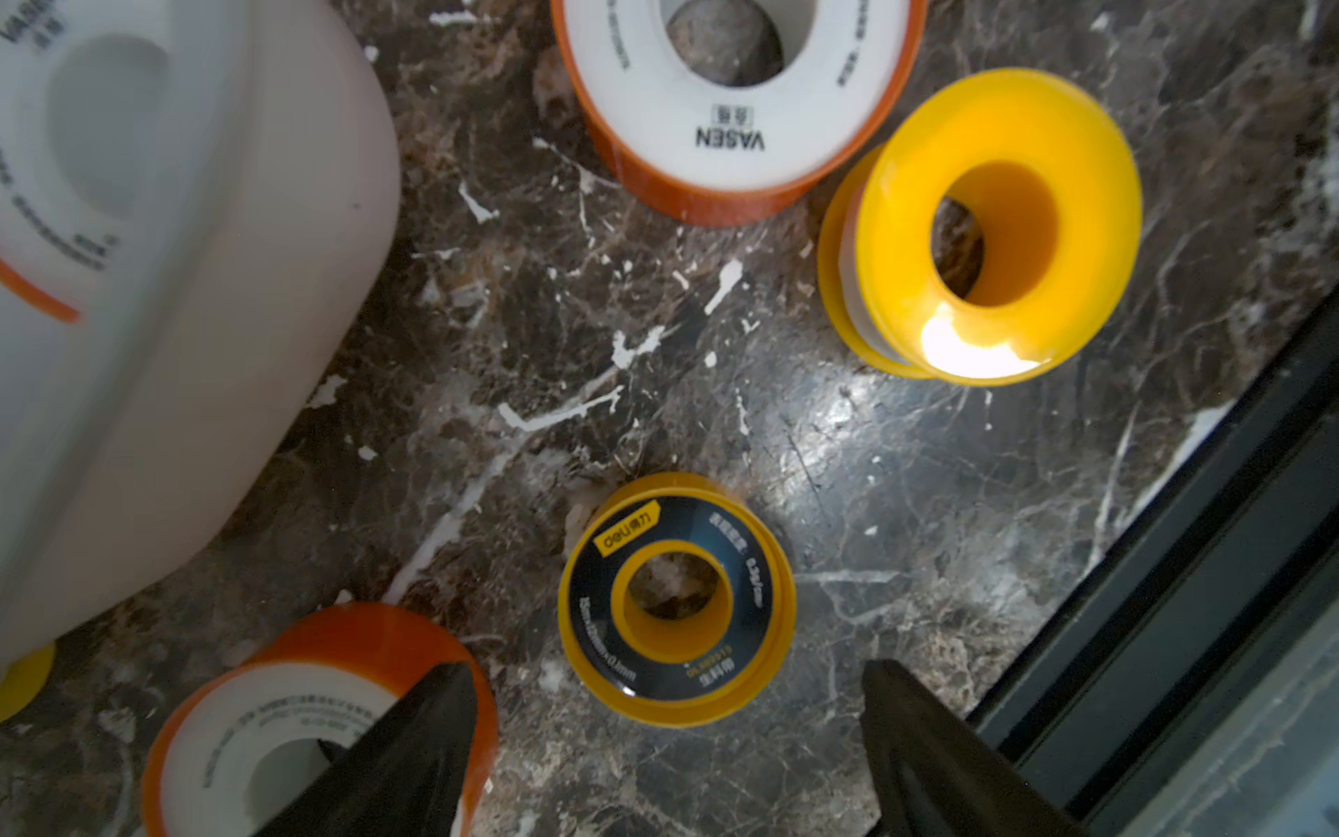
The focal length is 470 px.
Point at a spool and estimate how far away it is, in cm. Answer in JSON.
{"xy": [718, 155], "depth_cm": 9.4}
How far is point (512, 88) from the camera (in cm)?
11.3
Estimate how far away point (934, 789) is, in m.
0.071
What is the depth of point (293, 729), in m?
0.107
